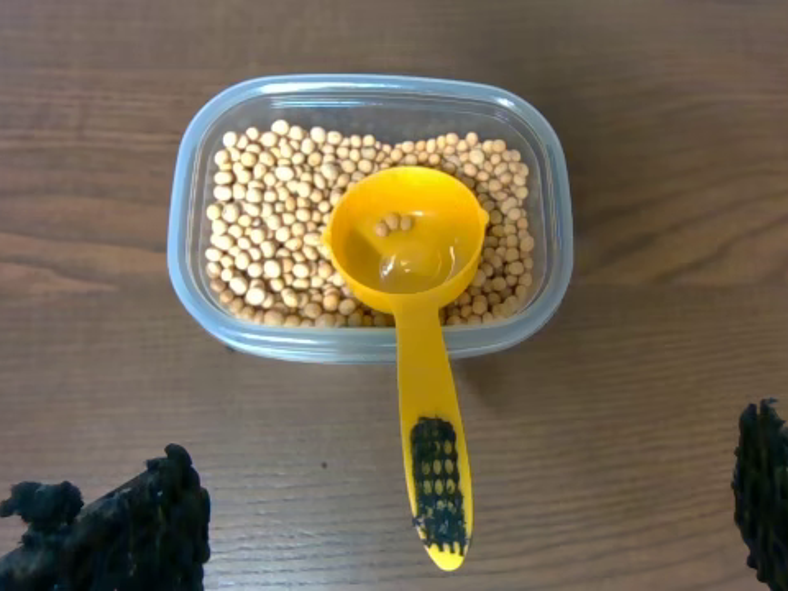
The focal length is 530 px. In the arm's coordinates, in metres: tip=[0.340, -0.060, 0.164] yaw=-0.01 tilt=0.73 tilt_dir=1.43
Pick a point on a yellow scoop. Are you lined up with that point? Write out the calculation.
Yellow scoop: at (406, 247)
Going straight down, the gripper lands at: (419, 472)
Gap right in the picture ≈ -0.006 m
Gap up in the picture ≈ 0.097 m
Picture right, in the arm's axes = (cos(yaw), sin(yaw)) = (cos(-0.01), sin(-0.01)) = (1.000, -0.010)
Picture up, in the arm's axes = (-sin(yaw), cos(yaw)) = (0.010, 1.000)
Move = gap right × picture right + gap up × picture up = -0.006 × (1.000, -0.010) + 0.097 × (0.010, 1.000) = (-0.005, 0.097) m
New position = tip + move = (0.340, -0.060) + (-0.005, 0.097) = (0.335, 0.037) m
Length of the move = √((-0.005)² + 0.097²) = 0.097 m
Lined up (within 0.02 m)? 0.097 ≥ 0.02, so no
